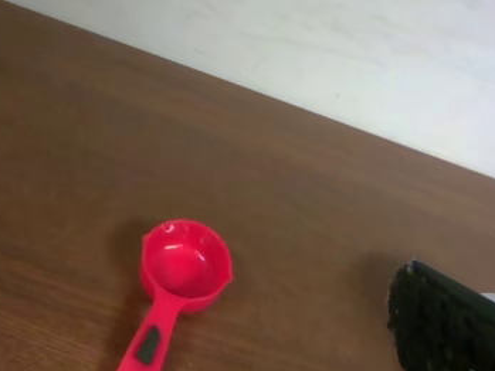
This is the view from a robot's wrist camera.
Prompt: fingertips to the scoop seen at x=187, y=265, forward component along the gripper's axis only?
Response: ~16.6 cm.

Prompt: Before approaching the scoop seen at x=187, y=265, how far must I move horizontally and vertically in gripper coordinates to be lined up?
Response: 0.3 cm to the right; 15.4 cm down.

